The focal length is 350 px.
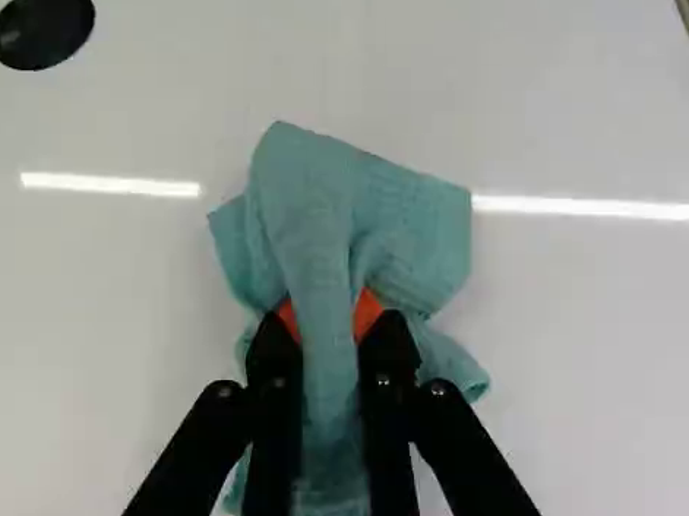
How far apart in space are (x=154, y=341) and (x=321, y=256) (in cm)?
15.7

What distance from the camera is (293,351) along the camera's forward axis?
0.124 m

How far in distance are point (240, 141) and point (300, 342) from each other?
186 mm

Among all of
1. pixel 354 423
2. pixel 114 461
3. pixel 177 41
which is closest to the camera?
pixel 354 423

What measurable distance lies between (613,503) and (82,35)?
1.646 feet

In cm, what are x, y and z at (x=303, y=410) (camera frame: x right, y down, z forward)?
(-1.4, 5.1, 11.8)

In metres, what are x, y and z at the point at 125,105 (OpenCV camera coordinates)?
(-0.170, -0.118, 0.255)

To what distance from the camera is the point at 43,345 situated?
21.8 centimetres

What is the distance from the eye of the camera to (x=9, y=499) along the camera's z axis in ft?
0.647

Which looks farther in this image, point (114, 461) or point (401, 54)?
point (401, 54)

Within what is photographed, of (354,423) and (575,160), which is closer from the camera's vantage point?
(354,423)

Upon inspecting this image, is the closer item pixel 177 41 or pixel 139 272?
pixel 139 272

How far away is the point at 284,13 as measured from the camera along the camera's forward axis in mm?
278

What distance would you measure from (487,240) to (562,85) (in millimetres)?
147

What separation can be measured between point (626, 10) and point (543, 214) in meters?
0.212

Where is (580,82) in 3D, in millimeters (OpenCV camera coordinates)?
(187, -140, 277)

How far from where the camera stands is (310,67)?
269mm

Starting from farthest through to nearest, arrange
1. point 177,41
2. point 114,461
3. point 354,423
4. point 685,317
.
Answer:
point 177,41
point 685,317
point 114,461
point 354,423

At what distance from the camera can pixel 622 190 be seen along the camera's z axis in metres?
0.260

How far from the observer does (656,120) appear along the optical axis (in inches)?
10.74

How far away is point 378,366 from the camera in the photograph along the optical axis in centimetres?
12.4

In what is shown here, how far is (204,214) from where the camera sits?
241mm

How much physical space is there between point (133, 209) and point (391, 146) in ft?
0.630
